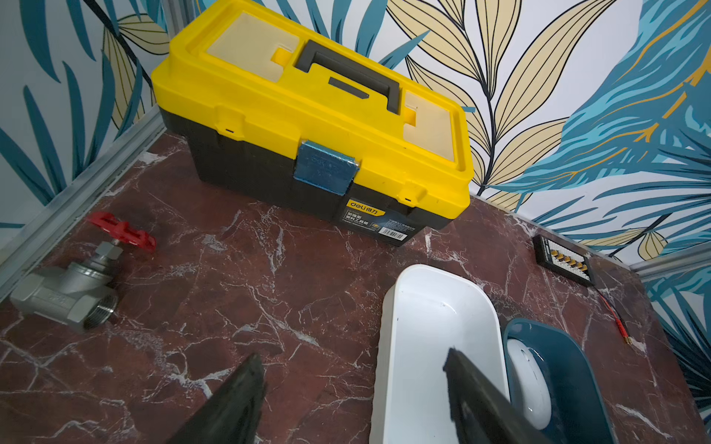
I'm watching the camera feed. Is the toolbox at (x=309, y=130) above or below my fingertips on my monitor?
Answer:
above
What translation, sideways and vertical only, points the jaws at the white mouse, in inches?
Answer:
10.4 inches to the right, 11.1 inches down
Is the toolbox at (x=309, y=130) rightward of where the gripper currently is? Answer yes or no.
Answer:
no
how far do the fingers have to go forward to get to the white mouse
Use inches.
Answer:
6.2 inches
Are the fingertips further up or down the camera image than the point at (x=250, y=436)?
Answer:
up
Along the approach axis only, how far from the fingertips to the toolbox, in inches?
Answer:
8.0 inches
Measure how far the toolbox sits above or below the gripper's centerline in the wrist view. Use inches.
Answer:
2.0 inches up
